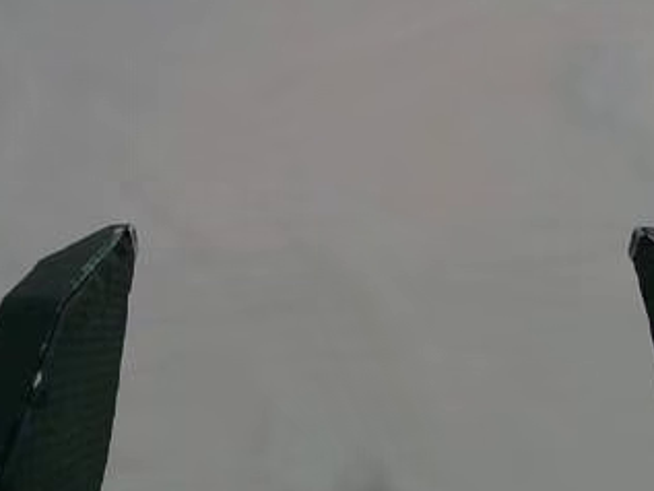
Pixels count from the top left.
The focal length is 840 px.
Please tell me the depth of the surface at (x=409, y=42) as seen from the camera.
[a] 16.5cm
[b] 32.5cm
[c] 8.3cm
[b] 32.5cm
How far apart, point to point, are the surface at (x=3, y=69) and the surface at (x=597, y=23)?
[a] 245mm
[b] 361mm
[a] 245mm
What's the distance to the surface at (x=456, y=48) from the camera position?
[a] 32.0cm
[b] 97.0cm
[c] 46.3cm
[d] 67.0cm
[a] 32.0cm
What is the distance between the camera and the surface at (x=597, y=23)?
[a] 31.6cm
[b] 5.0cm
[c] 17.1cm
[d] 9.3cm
[a] 31.6cm
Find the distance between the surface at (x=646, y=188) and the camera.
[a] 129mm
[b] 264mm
[b] 264mm
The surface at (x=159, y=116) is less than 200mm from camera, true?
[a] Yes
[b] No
[b] No
